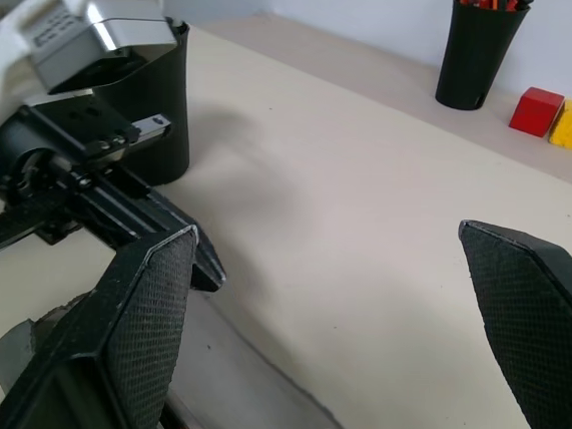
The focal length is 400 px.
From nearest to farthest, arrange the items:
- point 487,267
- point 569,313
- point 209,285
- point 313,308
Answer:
point 569,313 < point 487,267 < point 209,285 < point 313,308

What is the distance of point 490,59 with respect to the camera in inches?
17.80

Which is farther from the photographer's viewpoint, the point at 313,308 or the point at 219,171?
the point at 219,171

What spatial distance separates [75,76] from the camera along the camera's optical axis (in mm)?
140

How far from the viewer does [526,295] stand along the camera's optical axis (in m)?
0.07

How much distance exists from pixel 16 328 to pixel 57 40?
125 mm

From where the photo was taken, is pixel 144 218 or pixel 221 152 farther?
pixel 221 152

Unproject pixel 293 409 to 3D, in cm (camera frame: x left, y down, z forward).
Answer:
(-0.3, 9.3, 18.7)

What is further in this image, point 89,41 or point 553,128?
point 553,128

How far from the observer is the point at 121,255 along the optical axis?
75 mm

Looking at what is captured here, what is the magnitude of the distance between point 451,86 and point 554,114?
11.5cm

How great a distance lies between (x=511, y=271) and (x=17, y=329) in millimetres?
195

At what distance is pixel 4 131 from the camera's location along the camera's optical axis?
0.511ft

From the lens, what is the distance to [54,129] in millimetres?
157

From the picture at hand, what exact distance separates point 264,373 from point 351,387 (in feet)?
0.14

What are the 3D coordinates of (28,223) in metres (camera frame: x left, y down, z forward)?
(0.097, 0.003, 0.147)

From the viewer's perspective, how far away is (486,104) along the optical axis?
0.50 m

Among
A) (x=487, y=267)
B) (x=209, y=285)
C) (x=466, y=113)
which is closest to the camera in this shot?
(x=487, y=267)

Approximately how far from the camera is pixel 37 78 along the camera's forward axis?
0.15m

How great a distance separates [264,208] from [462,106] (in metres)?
0.32

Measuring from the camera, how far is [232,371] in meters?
0.20

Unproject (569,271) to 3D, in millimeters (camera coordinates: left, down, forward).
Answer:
(-50, 10, 69)
